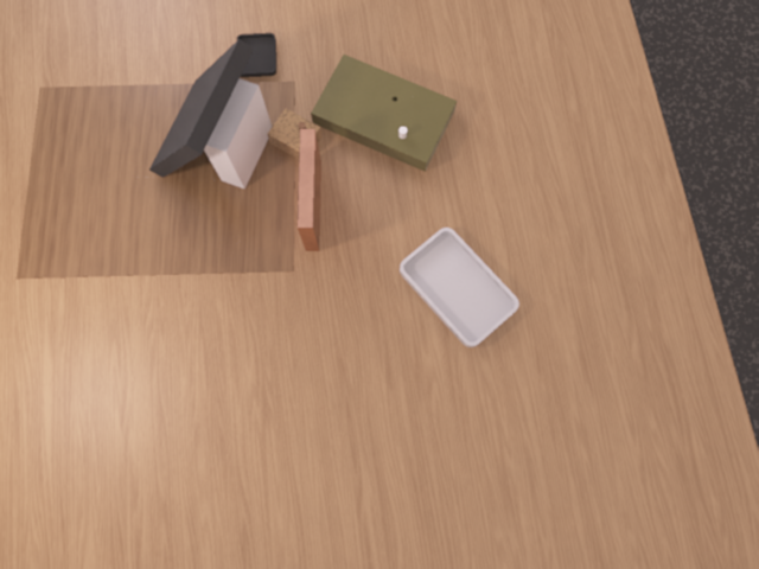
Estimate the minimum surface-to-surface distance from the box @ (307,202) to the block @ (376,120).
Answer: approx. 6cm
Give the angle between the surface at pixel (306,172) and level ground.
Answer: approx. 0 degrees
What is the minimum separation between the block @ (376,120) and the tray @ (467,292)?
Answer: approx. 11cm
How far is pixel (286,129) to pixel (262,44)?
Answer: approx. 19cm
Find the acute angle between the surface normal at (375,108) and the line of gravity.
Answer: approx. 0 degrees
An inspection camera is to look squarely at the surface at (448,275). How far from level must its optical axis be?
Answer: approx. 90 degrees
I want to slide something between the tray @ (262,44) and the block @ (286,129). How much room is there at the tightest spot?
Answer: approx. 9cm
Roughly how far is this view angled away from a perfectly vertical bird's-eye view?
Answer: approx. 15 degrees
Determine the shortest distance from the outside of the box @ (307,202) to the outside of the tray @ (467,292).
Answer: approx. 13cm
